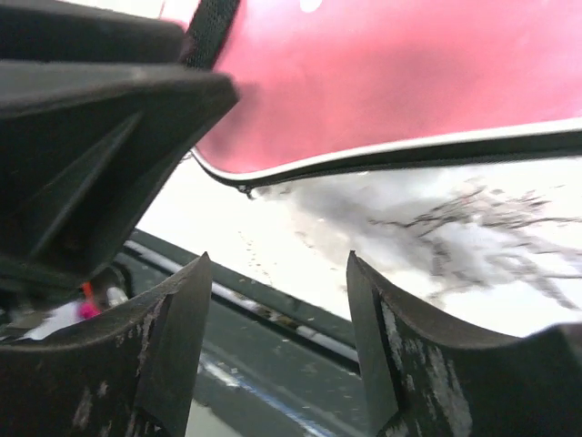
Give the depth of the point at (332, 289) relative to the camera.
Answer: Approximately 19.4 centimetres
Work out whether the point at (427, 391) or the point at (196, 42) is the more distant one.
Answer: The point at (196, 42)
In terms of distance to the camera, which is greater: the point at (115, 152) or the point at (488, 261)?
Answer: The point at (488, 261)
does the camera sit more than 19 centimetres from the point at (265, 411)
Answer: Yes
Give the depth of the point at (362, 330) relative to the camera.
Answer: Approximately 12.3 centimetres
The point at (265, 411) and the point at (488, 261): distance?
Answer: Approximately 20.3 centimetres
